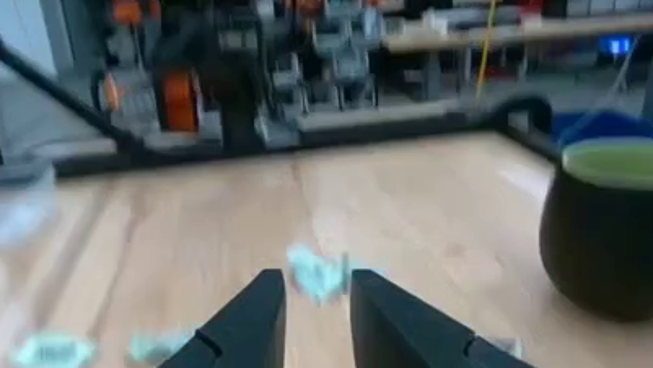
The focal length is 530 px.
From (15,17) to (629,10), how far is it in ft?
13.493

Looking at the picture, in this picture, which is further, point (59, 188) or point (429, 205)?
point (59, 188)

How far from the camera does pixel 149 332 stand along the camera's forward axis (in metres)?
0.380

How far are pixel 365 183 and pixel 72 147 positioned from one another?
44.8 centimetres

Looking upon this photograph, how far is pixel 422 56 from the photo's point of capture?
99.71 inches

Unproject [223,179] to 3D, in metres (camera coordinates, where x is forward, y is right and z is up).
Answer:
(0.671, -0.133, 0.005)

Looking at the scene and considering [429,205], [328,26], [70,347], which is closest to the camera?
[70,347]

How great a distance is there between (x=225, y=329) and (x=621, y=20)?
8.527ft

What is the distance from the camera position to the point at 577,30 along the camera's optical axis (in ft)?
7.296

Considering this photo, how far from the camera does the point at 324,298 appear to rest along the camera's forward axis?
16.49 inches

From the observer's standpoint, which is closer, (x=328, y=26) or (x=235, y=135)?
(x=235, y=135)

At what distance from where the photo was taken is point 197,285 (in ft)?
1.440

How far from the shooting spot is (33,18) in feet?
13.207

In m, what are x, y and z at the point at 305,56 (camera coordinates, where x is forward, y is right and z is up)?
(2.287, -0.098, 0.546)

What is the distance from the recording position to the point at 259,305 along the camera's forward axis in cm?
8.5

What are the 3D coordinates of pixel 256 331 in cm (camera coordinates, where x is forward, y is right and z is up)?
(7.5, -1.0, -2.1)

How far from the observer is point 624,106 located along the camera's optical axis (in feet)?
11.022

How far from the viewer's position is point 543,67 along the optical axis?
12.251 feet

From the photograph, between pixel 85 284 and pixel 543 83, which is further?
pixel 543 83

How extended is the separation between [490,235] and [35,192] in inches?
18.85

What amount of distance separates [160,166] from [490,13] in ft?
7.017

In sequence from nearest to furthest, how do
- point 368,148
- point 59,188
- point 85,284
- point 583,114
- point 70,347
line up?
point 70,347 < point 85,284 < point 59,188 < point 368,148 < point 583,114

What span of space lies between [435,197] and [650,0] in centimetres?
230.7
